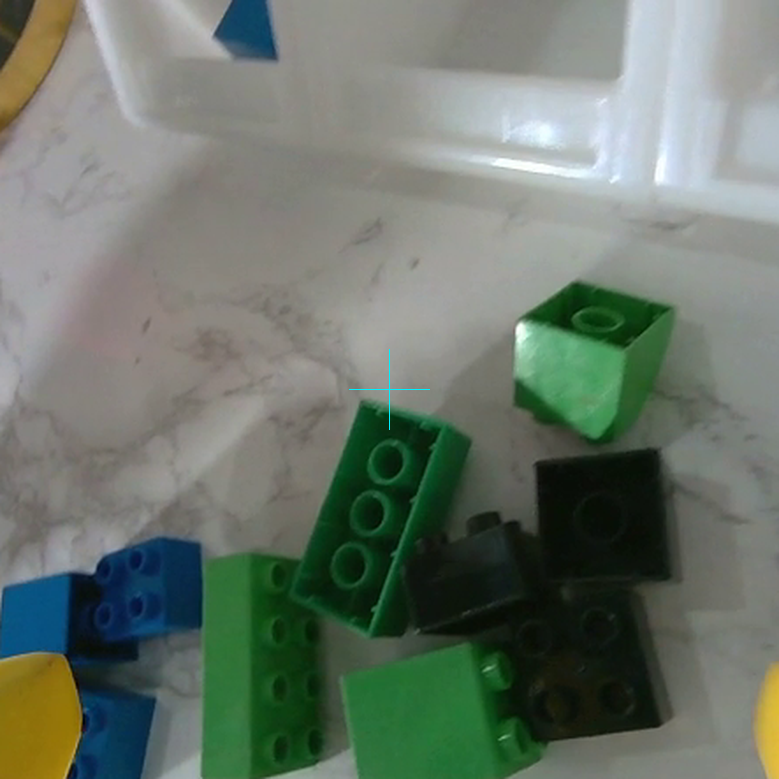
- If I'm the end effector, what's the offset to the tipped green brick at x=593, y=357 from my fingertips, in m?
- right by 0.044 metres, up by 0.015 metres, forward by 0.097 metres
